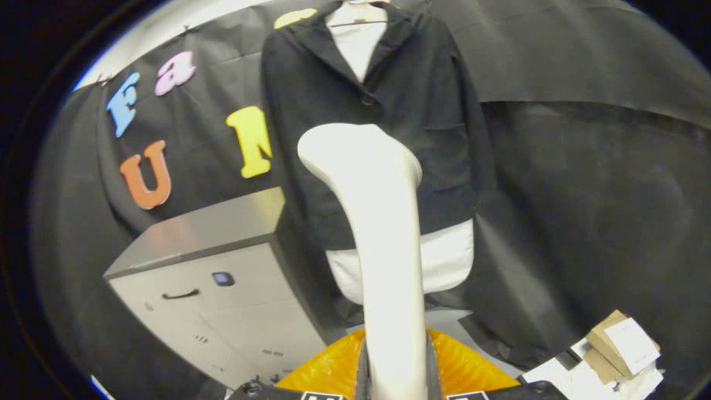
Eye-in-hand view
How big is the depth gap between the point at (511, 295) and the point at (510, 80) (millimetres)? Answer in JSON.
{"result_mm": 291}
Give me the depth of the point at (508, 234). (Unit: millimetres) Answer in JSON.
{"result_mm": 811}
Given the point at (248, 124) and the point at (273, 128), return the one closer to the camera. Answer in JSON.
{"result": "point at (273, 128)"}
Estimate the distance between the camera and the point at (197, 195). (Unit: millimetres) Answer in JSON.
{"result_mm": 860}
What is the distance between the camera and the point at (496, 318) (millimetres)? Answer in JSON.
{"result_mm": 962}
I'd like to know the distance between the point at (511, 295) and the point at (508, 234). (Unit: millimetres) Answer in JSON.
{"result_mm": 346}
